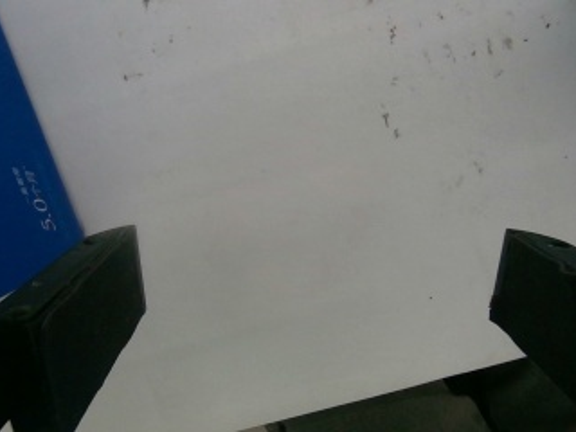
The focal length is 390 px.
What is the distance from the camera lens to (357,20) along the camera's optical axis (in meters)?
0.21

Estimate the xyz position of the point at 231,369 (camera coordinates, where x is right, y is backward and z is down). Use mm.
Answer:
(-35, -240, 95)

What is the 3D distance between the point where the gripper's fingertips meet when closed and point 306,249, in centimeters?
11.6

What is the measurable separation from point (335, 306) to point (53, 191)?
0.17m

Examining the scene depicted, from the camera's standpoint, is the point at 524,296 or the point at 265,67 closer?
the point at 524,296

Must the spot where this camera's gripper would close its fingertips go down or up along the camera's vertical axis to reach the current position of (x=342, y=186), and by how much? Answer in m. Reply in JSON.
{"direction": "up", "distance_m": 0.025}

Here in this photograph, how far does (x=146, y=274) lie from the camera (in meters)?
0.23

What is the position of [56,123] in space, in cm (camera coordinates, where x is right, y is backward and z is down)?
(-12.9, -21.4, -5.2)

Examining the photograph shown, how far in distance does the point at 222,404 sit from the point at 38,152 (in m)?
0.18

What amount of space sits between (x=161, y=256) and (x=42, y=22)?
0.14 m

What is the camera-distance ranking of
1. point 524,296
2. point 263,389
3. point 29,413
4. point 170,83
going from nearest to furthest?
point 29,413, point 524,296, point 170,83, point 263,389

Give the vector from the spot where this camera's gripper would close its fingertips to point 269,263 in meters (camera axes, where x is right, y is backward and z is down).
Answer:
(-0.018, -0.116, 0.020)

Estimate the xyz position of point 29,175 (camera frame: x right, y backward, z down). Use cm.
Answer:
(-12.7, -18.8, -2.0)

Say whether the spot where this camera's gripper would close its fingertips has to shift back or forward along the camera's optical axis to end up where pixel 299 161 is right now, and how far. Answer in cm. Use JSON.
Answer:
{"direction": "forward", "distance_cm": 10.8}

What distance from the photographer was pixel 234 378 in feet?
0.79

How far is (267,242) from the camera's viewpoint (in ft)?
0.75

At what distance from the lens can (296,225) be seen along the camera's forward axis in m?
0.23

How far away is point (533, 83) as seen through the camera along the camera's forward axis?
0.718 feet

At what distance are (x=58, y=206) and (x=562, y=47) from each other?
0.941 feet

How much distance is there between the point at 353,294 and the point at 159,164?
136 mm

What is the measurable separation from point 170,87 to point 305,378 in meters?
0.19

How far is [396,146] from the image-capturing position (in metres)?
0.22

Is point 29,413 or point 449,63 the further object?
point 449,63

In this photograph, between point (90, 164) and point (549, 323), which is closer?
point (549, 323)

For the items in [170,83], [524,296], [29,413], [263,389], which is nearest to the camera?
[29,413]

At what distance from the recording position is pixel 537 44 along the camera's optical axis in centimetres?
21.5

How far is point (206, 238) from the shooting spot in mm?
227
